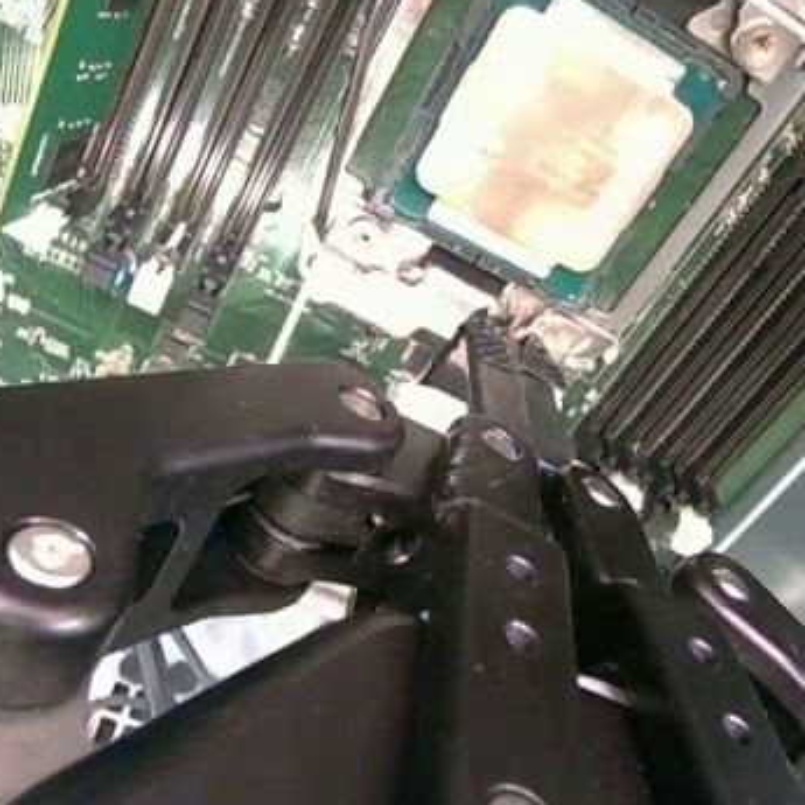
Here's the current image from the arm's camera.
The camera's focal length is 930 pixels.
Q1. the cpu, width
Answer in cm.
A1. 4.3

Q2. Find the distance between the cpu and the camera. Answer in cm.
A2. 17.5

